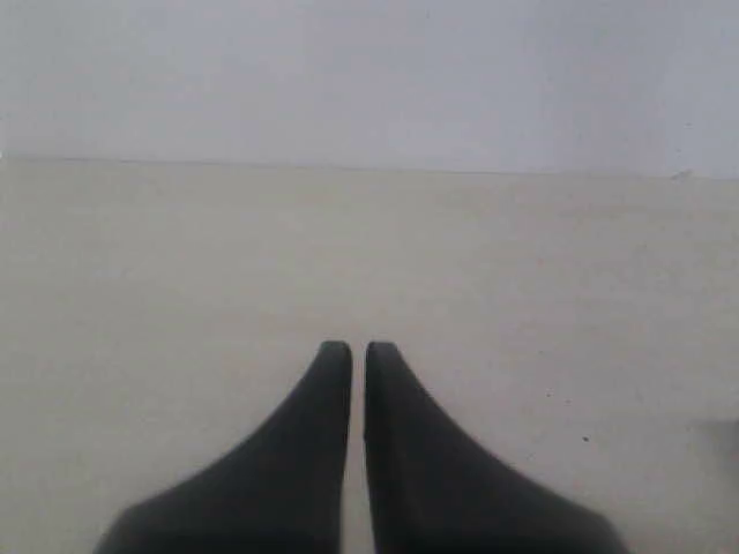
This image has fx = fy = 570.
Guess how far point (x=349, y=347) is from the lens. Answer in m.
0.108 meters.
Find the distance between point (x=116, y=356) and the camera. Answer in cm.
39.8 centimeters.
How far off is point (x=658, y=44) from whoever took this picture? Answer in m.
0.586 meters.
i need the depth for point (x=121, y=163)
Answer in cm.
68.3 centimeters.
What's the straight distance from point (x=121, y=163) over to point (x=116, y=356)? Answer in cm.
35.6 centimeters.
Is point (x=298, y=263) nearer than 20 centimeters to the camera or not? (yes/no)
No.
